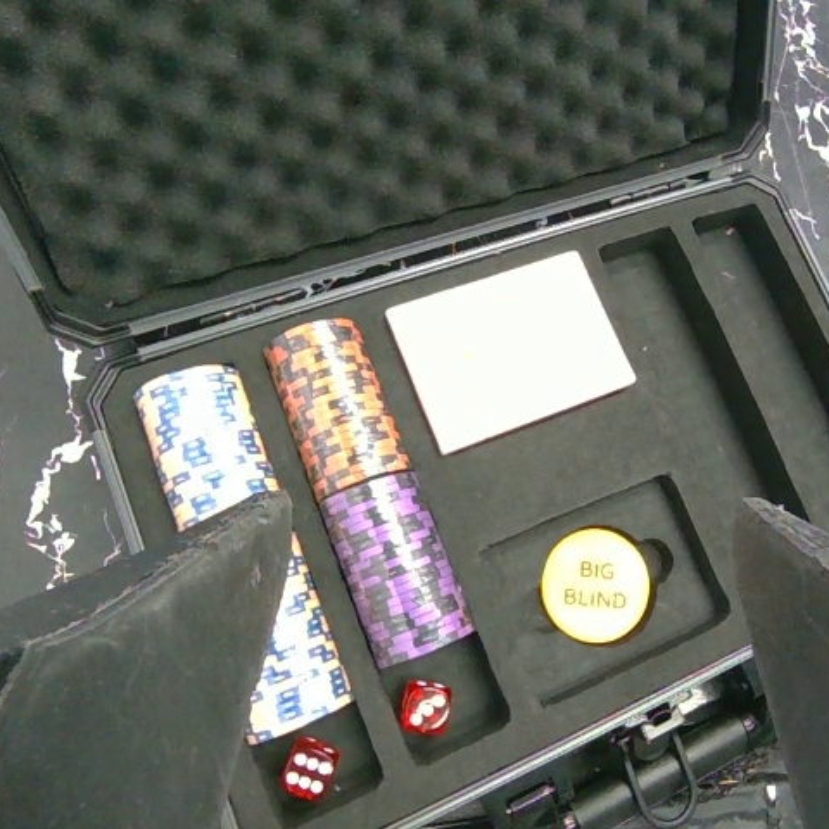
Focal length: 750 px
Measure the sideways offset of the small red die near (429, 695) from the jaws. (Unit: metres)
0.033m left or so.
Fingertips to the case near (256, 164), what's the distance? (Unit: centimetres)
Around 21.6cm, I'd say.
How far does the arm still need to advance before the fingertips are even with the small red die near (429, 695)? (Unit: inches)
The small red die near (429, 695) is 0.8in ahead.
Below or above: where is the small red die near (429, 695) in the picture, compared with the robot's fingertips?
In the picture, the small red die near (429, 695) is below the robot's fingertips.
